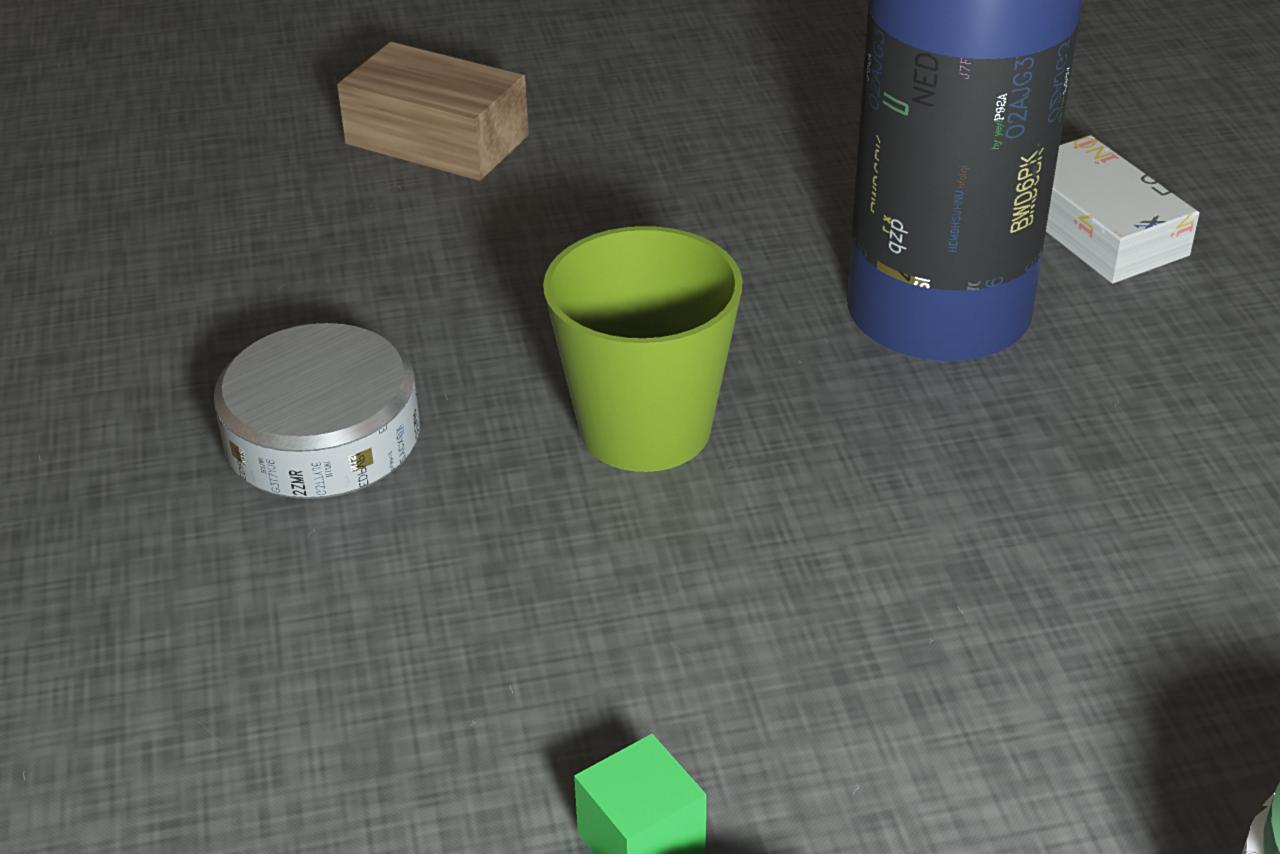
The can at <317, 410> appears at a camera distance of seven hundred fifty-one millimetres.
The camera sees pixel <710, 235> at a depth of nine hundred seven millimetres.
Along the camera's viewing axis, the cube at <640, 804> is five hundred ninety-seven millimetres out.
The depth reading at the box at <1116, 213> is eight hundred sixty-nine millimetres.
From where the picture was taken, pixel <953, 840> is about six hundred twenty-three millimetres away.
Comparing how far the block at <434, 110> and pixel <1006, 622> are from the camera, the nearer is pixel <1006, 622>.
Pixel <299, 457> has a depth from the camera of seven hundred forty millimetres.
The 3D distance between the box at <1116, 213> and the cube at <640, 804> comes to four hundred twenty-three millimetres.
